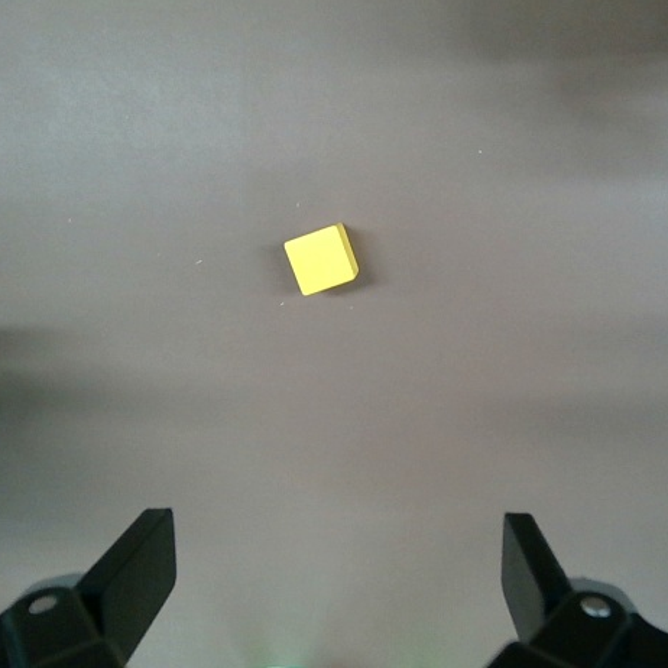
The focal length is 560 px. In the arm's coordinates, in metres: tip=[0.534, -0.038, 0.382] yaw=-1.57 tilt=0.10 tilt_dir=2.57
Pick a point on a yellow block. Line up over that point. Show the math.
Yellow block: at (321, 256)
Where the gripper would land: (387, 306)
Gap right in the image ≈ -0.054 m
Gap up in the image ≈ 0.051 m
Image right, in the arm's axes = (cos(yaw), sin(yaw)) = (cos(-1.57), sin(-1.57)) = (0.001, -1.000)
Image up, in the arm's axes = (-sin(yaw), cos(yaw)) = (1.000, 0.001)
Move = gap right · image right + gap up · image up = -0.054 · (0.001, -1.000) + 0.051 · (1.000, 0.001) = (0.051, 0.054) m
Target = tip + move = (0.534, -0.038) + (0.051, 0.054) = (0.585, 0.016) m
Length of the move = √(0.051² + 0.054²) = 0.074 m
Lined up already (within 0.02 m)? 0.074 ≥ 0.02, so no
